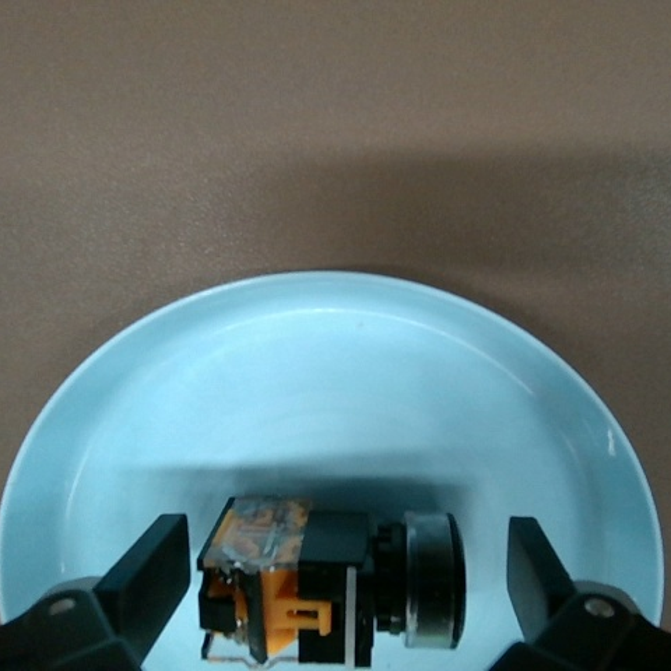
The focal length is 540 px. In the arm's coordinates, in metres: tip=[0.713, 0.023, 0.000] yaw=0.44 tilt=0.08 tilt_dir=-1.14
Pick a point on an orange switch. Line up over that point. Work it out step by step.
Orange switch: at (329, 582)
Spot straight below the gripper: (347, 546)
Offset right in the image ≈ -0.002 m
Offset up in the image ≈ 0.008 m (as if seen from straight overhead; perspective puts the point's pixel below the landing spot)
Image right, in the arm's axes = (cos(yaw), sin(yaw)) = (cos(0.44), sin(0.44)) = (0.905, 0.426)
Image up, in the arm's axes = (-sin(yaw), cos(yaw)) = (-0.426, 0.905)
Move = offset right × image right + offset up × image up = -0.002 × (0.905, 0.426) + 0.008 × (-0.426, 0.905) = (-0.005, 0.006) m
New position = tip + move = (0.713, 0.023) + (-0.005, 0.006) = (0.708, 0.029) m
Distance to move = √((-0.005)² + 0.006²) = 0.008 m
Already lined up (within 0.02 m)? 0.008 < 0.02, so yes
